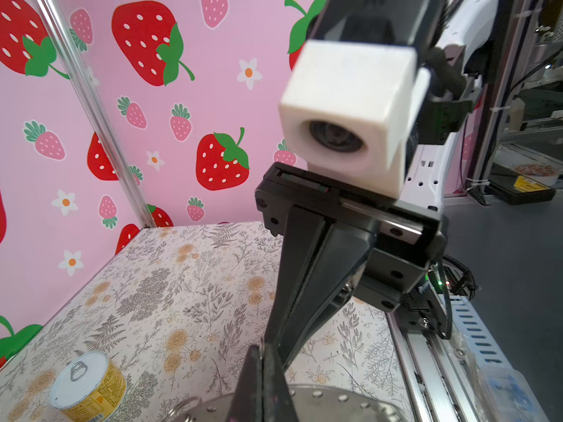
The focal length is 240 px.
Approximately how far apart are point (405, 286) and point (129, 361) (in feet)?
1.533

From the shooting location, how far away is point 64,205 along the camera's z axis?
0.573m

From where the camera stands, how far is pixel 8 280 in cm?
44.5

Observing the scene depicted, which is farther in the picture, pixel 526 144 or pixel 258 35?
pixel 526 144

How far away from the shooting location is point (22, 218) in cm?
48.3

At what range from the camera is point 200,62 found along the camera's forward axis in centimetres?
59.3

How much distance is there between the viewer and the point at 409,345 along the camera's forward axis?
367 millimetres

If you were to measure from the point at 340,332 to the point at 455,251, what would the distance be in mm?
304

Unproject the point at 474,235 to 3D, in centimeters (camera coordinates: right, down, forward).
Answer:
(41.2, 5.1, 54.3)

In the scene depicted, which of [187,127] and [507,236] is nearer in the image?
[507,236]

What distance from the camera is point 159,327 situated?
0.437 metres

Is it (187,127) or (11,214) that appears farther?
(187,127)

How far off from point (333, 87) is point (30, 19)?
868 millimetres

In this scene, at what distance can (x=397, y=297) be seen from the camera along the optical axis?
14.5cm

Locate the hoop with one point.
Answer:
(340,398)

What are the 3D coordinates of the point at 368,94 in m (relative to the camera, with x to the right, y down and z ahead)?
(0.022, -0.028, 0.064)

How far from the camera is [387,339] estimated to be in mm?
374

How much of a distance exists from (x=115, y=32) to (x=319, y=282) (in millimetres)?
785
